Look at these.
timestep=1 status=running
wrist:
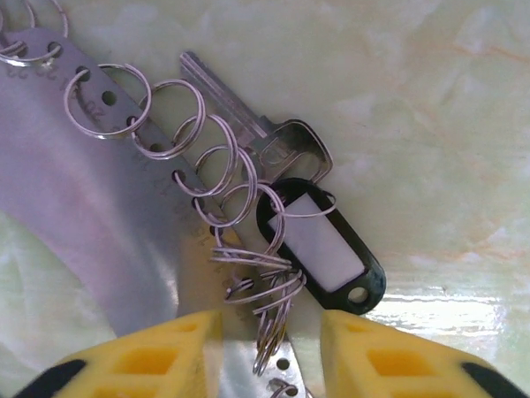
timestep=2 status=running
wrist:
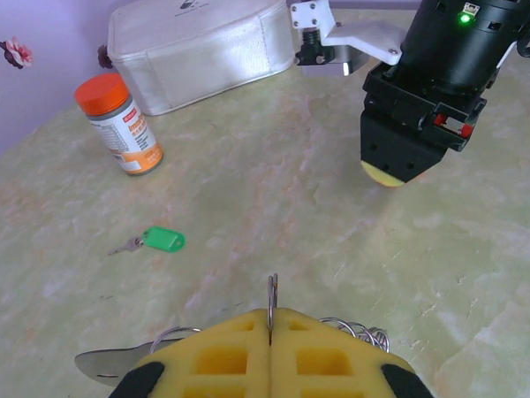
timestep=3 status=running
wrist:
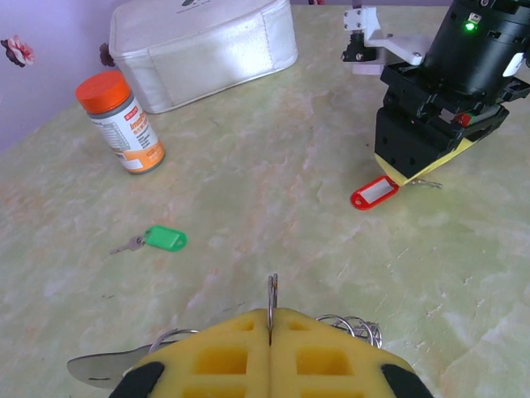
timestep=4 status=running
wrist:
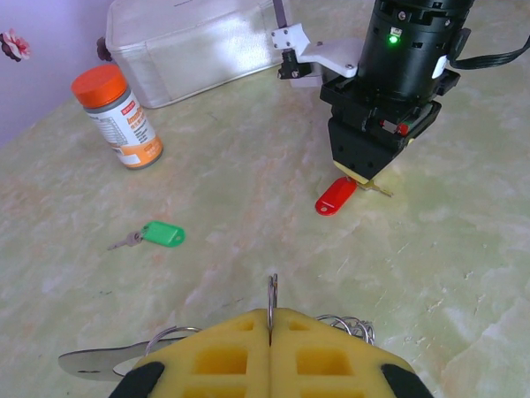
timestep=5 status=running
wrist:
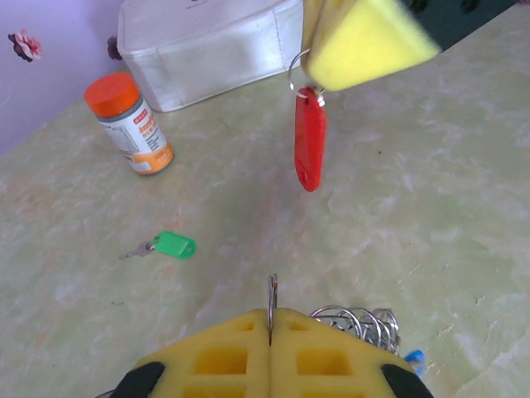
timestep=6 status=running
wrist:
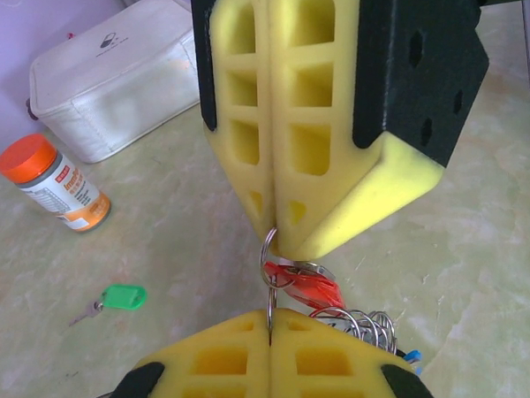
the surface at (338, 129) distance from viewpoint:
6.2 centimeters.
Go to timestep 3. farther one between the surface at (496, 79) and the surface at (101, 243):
The surface at (101, 243).
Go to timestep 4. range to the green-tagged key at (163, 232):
33.2 centimeters.
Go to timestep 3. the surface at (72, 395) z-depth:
25.7 centimeters.
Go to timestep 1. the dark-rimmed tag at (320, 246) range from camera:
10.6 centimeters.
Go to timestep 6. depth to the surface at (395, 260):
26.8 centimeters.
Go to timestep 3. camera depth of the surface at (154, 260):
32.5 centimeters.
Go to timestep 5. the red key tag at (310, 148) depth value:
14.0 centimeters.
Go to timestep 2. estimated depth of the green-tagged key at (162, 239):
33.7 centimeters.
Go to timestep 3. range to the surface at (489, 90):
21.2 centimeters.
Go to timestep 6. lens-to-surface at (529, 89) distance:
33.3 centimeters.
